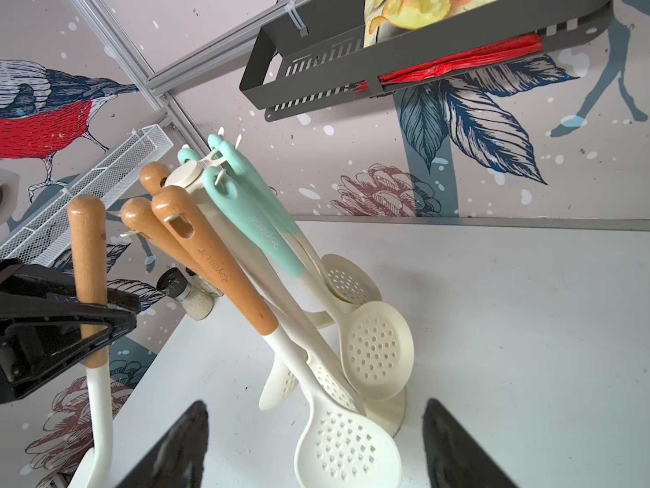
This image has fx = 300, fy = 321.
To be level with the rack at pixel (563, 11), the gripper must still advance 22.1 cm.
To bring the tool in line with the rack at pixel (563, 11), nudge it right.
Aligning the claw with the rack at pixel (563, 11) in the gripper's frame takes 19.4 cm right and 13.6 cm up.
